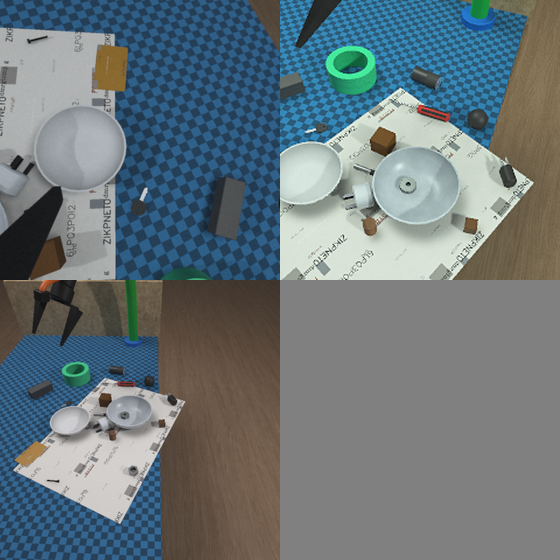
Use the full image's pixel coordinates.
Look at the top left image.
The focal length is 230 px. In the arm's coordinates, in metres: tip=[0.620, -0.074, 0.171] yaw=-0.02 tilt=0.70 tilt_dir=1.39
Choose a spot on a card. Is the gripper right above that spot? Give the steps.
Card: pixel (110, 68)
Spot straight below the gripper: (132, 194)
Offset right in the picture ≈ -0.047 m
Offset up in the picture ≈ 0.213 m
Picture right, in the arm's axes = (cos(yaw), sin(yaw)) = (cos(-0.02), sin(-0.02)) = (1.000, -0.020)
Picture up, in the arm's axes = (-sin(yaw), cos(yaw)) = (0.020, 1.000)
Move = offset right × picture right + offset up × picture up = -0.047 × (1.000, -0.020) + 0.213 × (0.020, 1.000) = (-0.043, 0.214) m
New position = tip + move = (0.620, -0.074) + (-0.043, 0.214) = (0.577, 0.140) m
Length of the move = √((-0.043)² + 0.214²) = 0.218 m
Lined up (within 0.02 m)? 0.218 ≥ 0.02, so no
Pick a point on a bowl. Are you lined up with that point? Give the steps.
Bowl: pixel (80, 148)
Spot straight below the gripper: (132, 194)
Offset right in the picture ≈ -0.085 m
Offset up in the picture ≈ 0.069 m
Picture right, in the arm's axes = (cos(yaw), sin(yaw)) = (cos(-0.02), sin(-0.02)) = (1.000, -0.020)
Picture up, in the arm's axes = (-sin(yaw), cos(yaw)) = (0.020, 1.000)
Move = offset right × picture right + offset up × picture up = -0.085 × (1.000, -0.020) + 0.069 × (0.020, 1.000) = (-0.084, 0.071) m
New position = tip + move = (0.620, -0.074) + (-0.084, 0.071) = (0.536, -0.003) m
Length of the move = √((-0.084)² + 0.071²) = 0.110 m
Lined up (within 0.02 m)? 0.110 ≥ 0.02, so no
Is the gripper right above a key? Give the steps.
Key: pixel (139, 204)
Spot straight below the gripper: (132, 194)
Offset right in the picture ≈ 0.011 m
Offset up in the picture ≈ -0.015 m
Picture right, in the arm's axes = (cos(yaw), sin(yaw)) = (cos(-0.02), sin(-0.02)) = (1.000, -0.020)
Picture up, in the arm's axes = (-sin(yaw), cos(yaw)) = (0.020, 1.000)
Move = offset right × picture right + offset up × picture up = 0.011 × (1.000, -0.020) + (-0.015) × (0.020, 1.000) = (0.011, -0.015) m
New position = tip + move = (0.620, -0.074) + (0.011, -0.015) = (0.631, -0.089) m
Length of the move = √(0.011² + (-0.015)²) = 0.019 m
Lined up (within 0.02 m)? 0.019 < 0.02, so yes
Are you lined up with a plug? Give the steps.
Plug: pixel (10, 177)
Spot straight below the gripper: (132, 194)
Offset right in the picture ≈ -0.169 m
Offset up in the picture ≈ 0.019 m
Picture right, in the arm's axes = (cos(yaw), sin(yaw)) = (cos(-0.02), sin(-0.02)) = (1.000, -0.020)
Picture up, in the arm's axes = (-sin(yaw), cos(yaw)) = (0.020, 1.000)
Move = offset right × picture right + offset up × picture up = -0.169 × (1.000, -0.020) + 0.019 × (0.020, 1.000) = (-0.169, 0.022) m
New position = tip + move = (0.620, -0.074) + (-0.169, 0.022) = (0.451, -0.052) m
Length of the move = √((-0.169)² + 0.022²) = 0.170 m
Lined up (within 0.02 m)? 0.170 ≥ 0.02, so no
